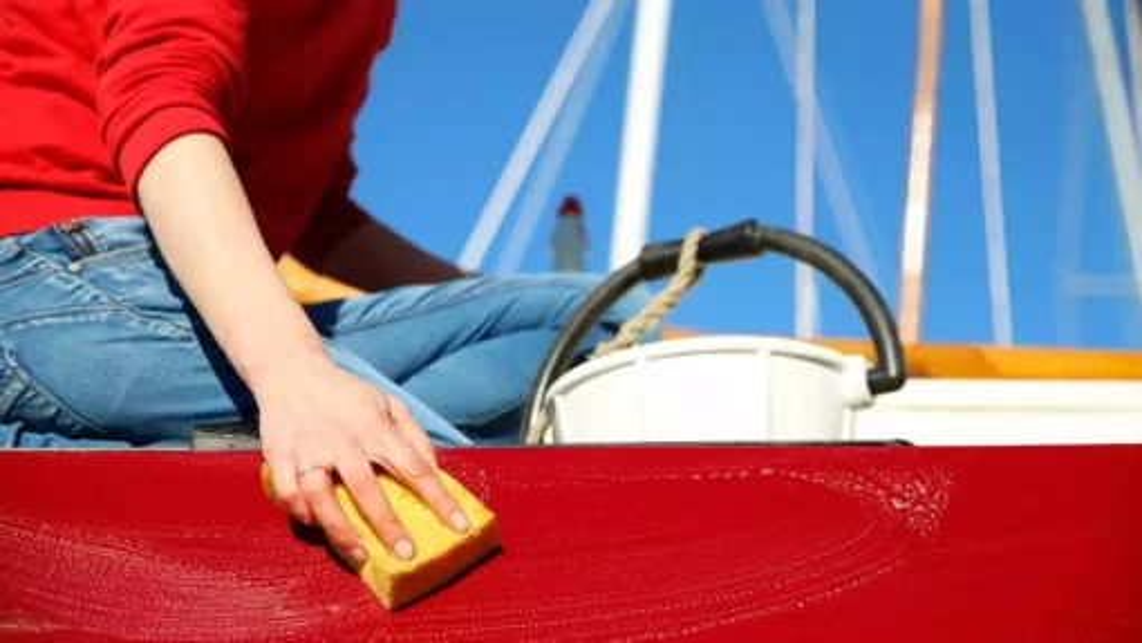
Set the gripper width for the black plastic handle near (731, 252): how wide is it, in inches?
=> roughly 10.4 inches
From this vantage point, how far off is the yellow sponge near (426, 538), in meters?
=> It's about 1.326 meters away.
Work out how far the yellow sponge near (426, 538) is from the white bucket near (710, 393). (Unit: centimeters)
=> They're about 51.5 centimeters apart.
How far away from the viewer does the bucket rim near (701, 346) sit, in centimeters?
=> 178.3 centimeters from the camera.
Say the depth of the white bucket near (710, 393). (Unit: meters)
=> The depth is 1.791 meters.
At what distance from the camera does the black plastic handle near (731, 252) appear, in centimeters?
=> 188.2 centimeters from the camera.
